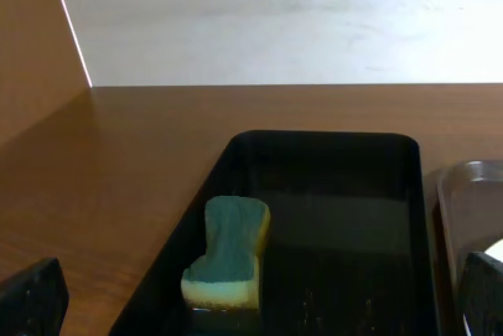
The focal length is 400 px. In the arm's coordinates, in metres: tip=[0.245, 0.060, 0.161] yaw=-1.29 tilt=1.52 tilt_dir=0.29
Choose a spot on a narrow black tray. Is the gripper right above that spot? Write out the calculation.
Narrow black tray: at (348, 301)
Where the gripper would land: below the picture
Gap right in the picture ≈ 0.040 m
Gap up in the picture ≈ 0.126 m
Picture right, in the arm's axes = (cos(yaw), sin(yaw)) = (cos(-1.29), sin(-1.29)) = (0.277, -0.961)
Picture up, in the arm's axes = (-sin(yaw), cos(yaw)) = (0.961, 0.277)
Move = gap right × picture right + gap up × picture up = 0.040 × (0.277, -0.961) + 0.126 × (0.961, 0.277) = (0.132, -0.004) m
New position = tip + move = (0.245, 0.060) + (0.132, -0.004) = (0.377, 0.056) m
Distance to move = √(0.132² + (-0.004)²) = 0.132 m
Lined up (within 0.02 m)? 0.132 ≥ 0.02, so no
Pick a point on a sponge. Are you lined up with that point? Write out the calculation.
Sponge: at (219, 284)
Where the gripper would land: below the picture
Gap right in the picture ≈ -0.047 m
Gap up in the picture ≈ 0.124 m
Picture right, in the arm's axes = (cos(yaw), sin(yaw)) = (cos(-1.29), sin(-1.29)) = (0.277, -0.961)
Picture up, in the arm's axes = (-sin(yaw), cos(yaw)) = (0.961, 0.277)
Move = gap right × picture right + gap up × picture up = -0.047 × (0.277, -0.961) + 0.124 × (0.961, 0.277) = (0.106, 0.080) m
New position = tip + move = (0.245, 0.060) + (0.106, 0.080) = (0.351, 0.140) m
Distance to move = √(0.106² + 0.080²) = 0.133 m
Lined up (within 0.02 m)? 0.133 ≥ 0.02, so no
